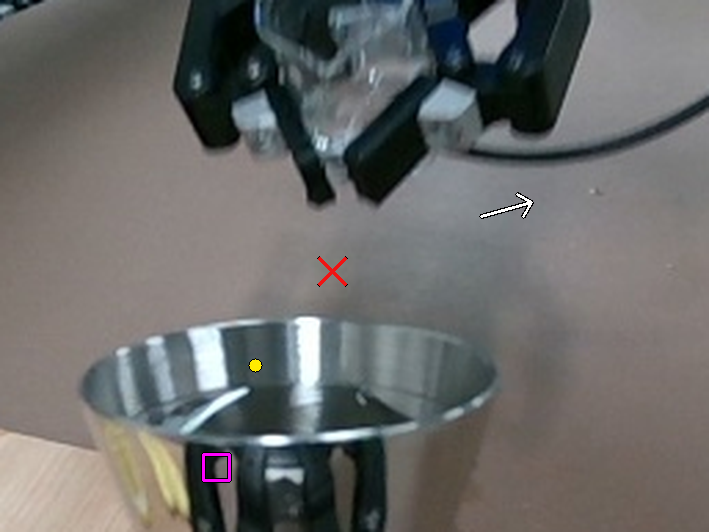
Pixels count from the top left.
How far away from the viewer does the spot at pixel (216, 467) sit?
~9.9 centimetres

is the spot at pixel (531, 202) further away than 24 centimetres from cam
yes

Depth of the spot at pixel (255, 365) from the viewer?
~13.6 centimetres

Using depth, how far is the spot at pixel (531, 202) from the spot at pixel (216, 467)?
~50.8 centimetres

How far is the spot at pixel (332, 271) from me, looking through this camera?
~49.3 centimetres

